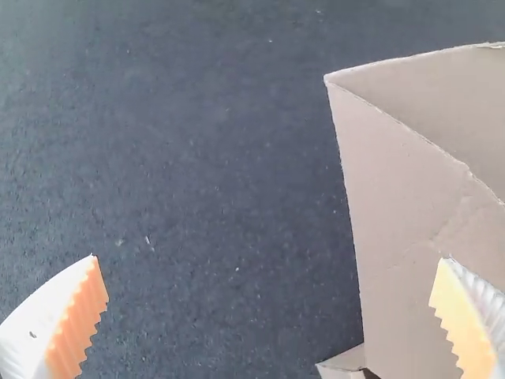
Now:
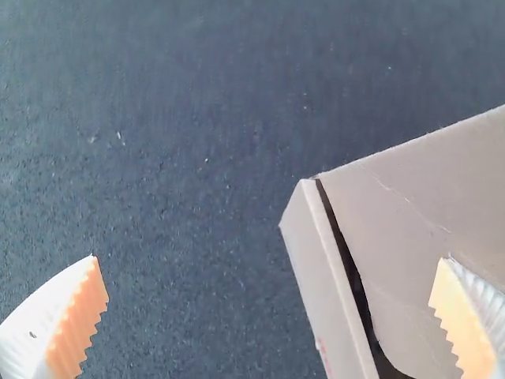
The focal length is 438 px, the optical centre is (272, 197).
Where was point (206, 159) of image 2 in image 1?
[237, 269]
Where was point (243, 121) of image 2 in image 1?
[273, 229]
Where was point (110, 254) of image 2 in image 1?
[144, 359]
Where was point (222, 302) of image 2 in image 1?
out of view
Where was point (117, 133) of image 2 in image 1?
[145, 237]
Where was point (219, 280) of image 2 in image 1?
out of view
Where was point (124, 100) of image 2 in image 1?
[150, 202]
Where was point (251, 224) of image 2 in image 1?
[282, 333]
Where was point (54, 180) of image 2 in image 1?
hidden
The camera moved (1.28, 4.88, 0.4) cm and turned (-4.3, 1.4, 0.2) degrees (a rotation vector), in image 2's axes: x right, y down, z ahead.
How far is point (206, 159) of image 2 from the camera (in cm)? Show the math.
Same point in image 1: (237, 269)
Lens distortion: small
Corrected for the turn = (237, 269) rotated by (4.3, -1.4, -0.2) degrees = (227, 236)
Disparity in y = 236 - 159 = 77 px
Pixels from centre = 236 - 197 = 39 px
Depth = (focal length * move down - pixels from centre * move ahead) / disparity = (438 * 4.88 - 39 * 0.4) / 77 = (2137.44 - 15.6) / 77 = 2121.84 / 77 = 27.6 cm
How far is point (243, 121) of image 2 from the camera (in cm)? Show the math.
Same point in image 1: (273, 229)
Lens distortion: small
Corrected for the turn = (273, 229) rotated by (4.3, -1.4, -0.2) degrees = (262, 196)
Disparity in y = 196 - 121 = 75 px
Pixels from centre = 196 - 197 = -1 px
Depth = (focal length * move down - pixels from centre * move ahead) / disparity = (438 * 4.88 - (-1) * 0.4) / 75 = (2137.44 - (-0.4)) / 75 = 2137.84 / 75 = 28.5 cm
